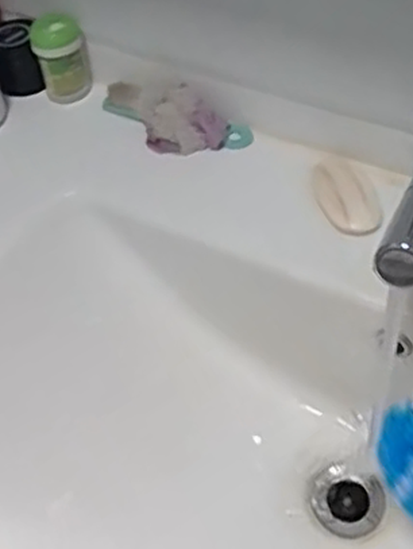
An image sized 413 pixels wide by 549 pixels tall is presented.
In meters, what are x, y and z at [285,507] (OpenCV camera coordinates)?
(0.065, 0.190, 0.654)

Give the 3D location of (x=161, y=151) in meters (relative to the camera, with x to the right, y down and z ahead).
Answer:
(-0.042, -0.114, 0.699)

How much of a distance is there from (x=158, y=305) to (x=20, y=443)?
15.7cm

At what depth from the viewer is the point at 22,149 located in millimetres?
736

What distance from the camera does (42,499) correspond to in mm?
647

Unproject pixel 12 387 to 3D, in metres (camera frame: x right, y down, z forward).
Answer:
(-0.159, 0.091, 0.644)

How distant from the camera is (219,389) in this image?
679 millimetres

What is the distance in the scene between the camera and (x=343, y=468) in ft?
2.217

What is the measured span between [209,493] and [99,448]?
0.100 metres

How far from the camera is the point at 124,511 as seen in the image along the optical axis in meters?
0.659

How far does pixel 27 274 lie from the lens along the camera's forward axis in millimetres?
652

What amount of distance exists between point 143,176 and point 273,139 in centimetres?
12.4

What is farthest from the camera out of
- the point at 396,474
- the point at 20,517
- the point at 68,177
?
the point at 68,177

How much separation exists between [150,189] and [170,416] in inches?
7.83

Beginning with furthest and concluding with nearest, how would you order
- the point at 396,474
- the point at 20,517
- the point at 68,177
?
the point at 68,177
the point at 20,517
the point at 396,474

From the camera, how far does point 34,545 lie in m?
0.636

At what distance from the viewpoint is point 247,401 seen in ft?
2.225

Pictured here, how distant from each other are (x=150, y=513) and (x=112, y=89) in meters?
0.389

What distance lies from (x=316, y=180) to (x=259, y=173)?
5.3 cm

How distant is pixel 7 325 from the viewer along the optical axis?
640mm

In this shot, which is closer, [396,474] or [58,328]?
[396,474]

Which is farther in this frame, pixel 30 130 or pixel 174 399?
pixel 30 130

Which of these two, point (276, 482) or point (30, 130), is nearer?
point (276, 482)
